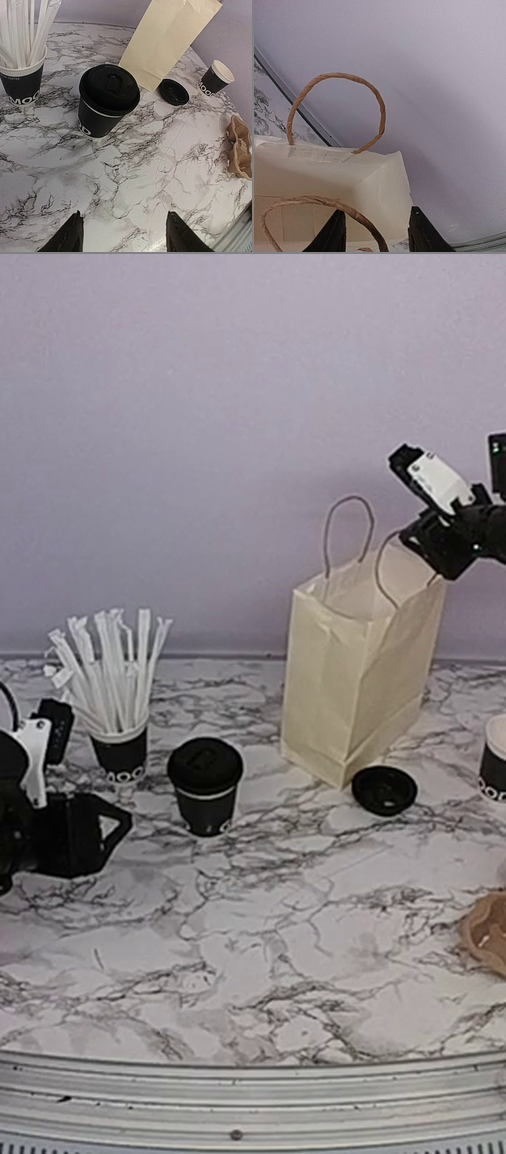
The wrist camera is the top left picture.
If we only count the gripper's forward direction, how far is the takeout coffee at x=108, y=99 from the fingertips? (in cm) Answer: 15.4 centimeters
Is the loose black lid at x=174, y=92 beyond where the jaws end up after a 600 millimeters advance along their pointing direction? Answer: no
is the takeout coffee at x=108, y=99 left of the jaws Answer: yes
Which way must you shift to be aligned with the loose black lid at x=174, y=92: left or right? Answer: right
